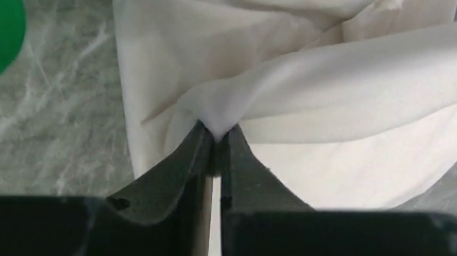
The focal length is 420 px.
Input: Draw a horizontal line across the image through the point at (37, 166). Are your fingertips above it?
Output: yes
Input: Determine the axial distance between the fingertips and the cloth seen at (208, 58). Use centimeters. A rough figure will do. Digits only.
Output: 6
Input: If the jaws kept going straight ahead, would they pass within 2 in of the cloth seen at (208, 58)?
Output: yes
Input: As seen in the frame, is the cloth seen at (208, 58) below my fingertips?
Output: no
